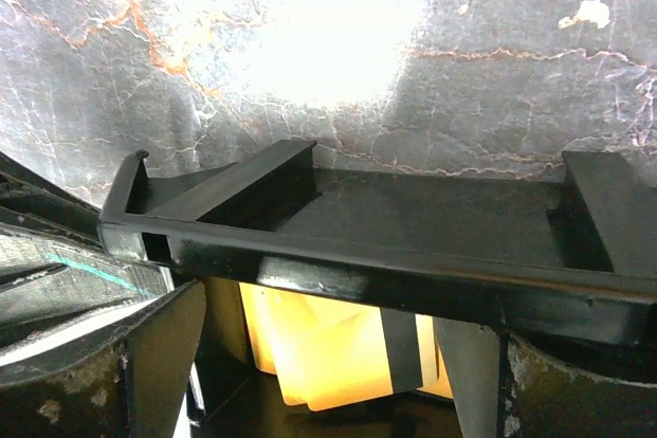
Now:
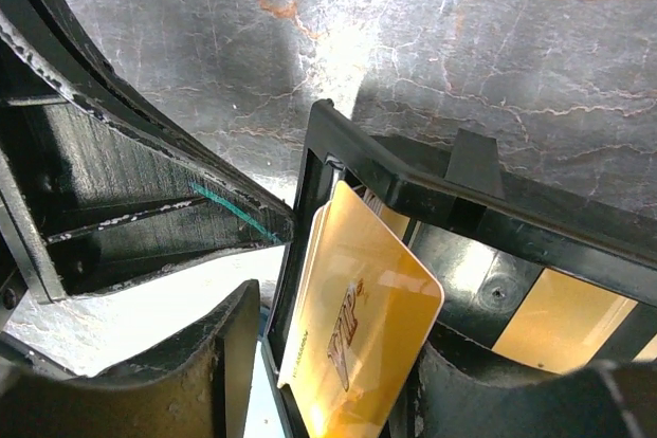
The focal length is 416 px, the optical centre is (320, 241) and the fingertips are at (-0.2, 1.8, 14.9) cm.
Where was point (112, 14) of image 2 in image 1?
[21, 67]
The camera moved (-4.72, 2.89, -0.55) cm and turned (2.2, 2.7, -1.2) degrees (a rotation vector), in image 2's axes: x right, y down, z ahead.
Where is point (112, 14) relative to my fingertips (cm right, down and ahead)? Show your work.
Match in image 1: (21, 67)
Lens distortion: small
With the camera's turn undone = (21, 67) rotated by (-2.2, -2.7, 1.2) degrees = (-1, 73)
Shift in x = -1 - 112 = -113 px
Pixels from centre = -1 - 320 = -321 px
Depth = (focal length × move right - pixels from centre × move ahead) / shift = (416 × (-4.72) - (-321) × (-0.55)) / (-113) = (-1963.52 - 176.55) / (-113) = -2140.07 / (-113) = 18.9 cm
Right of the camera ≈ -9.6 cm
Down from the camera ≈ -10.5 cm
Offset = (right, down, depth) - fingertips = (-9.6, -10.5, 18.9) - (-0.2, 1.8, 14.9) = (-9.4, -12.3, 4.0) cm
Between the fingers? no
